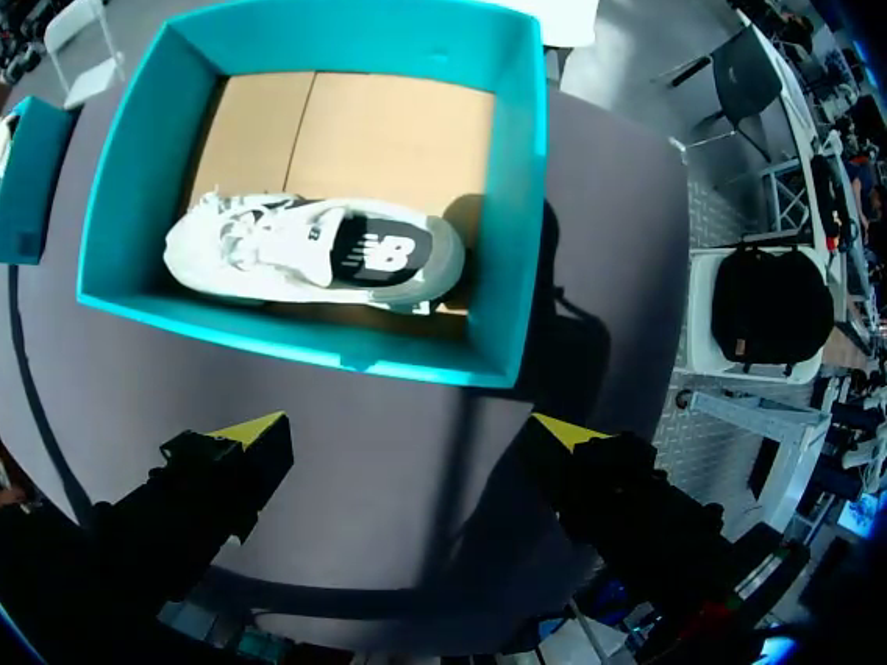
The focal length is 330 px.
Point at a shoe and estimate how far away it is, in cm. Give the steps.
Position in the image: (260, 247)
Opposite edges: (310, 302), (318, 202)
Apparent span = √((318 - 310)² + (302 - 202)²) = 100 px
True span ≈ 7.2 cm
Depth = focal length · true span / apparent span = 330 · 7.2 / 100 = 23.8 cm
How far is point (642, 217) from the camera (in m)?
0.334
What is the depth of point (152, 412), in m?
0.323
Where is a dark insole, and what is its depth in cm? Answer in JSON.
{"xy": [378, 252], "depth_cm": 27.7}
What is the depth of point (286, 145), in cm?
31.5
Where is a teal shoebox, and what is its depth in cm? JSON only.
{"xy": [367, 32], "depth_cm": 23.7}
